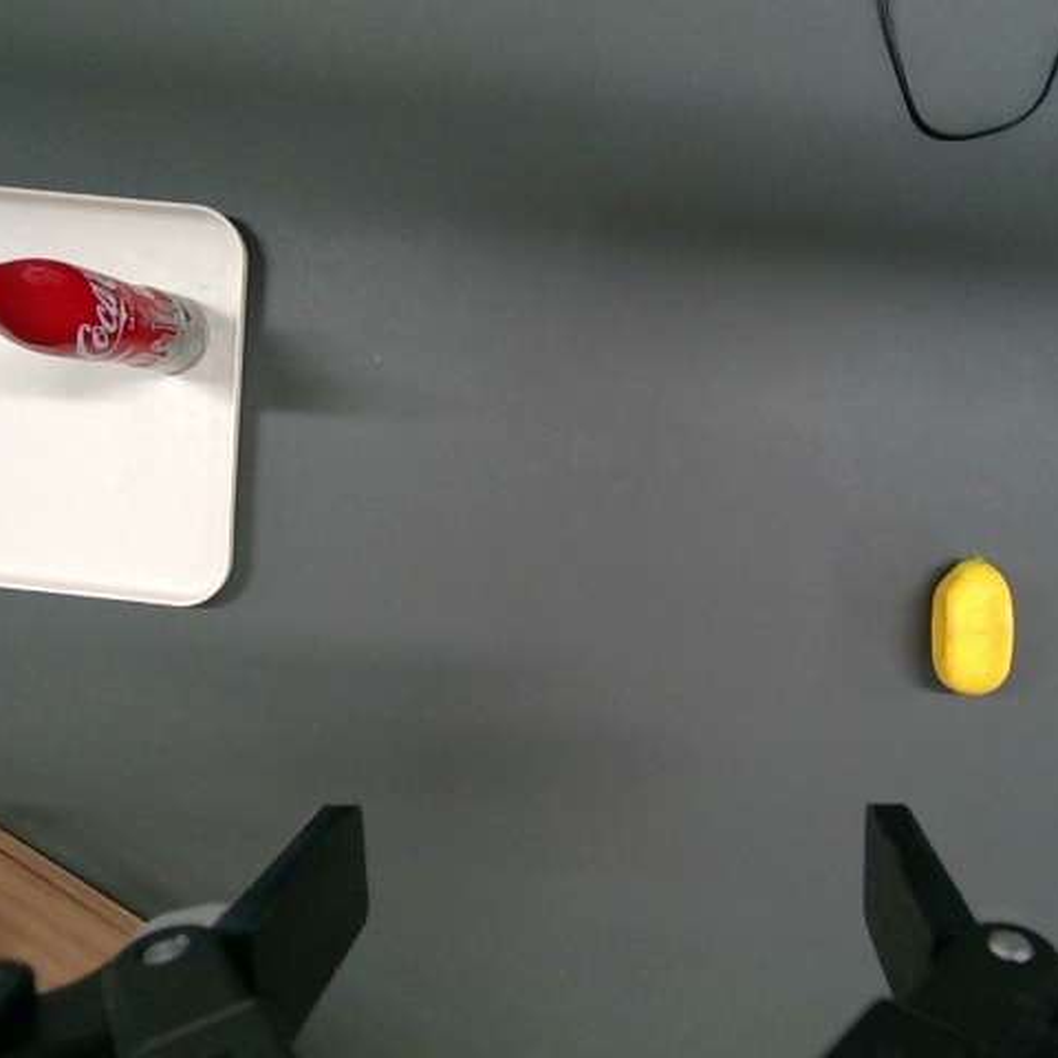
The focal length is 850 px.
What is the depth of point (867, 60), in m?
0.538
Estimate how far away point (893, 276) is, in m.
0.550
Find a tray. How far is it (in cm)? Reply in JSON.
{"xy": [73, 472], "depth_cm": 57.6}
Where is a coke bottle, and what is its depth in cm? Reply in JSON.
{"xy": [78, 318], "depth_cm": 45.8}
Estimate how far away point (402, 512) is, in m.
0.573
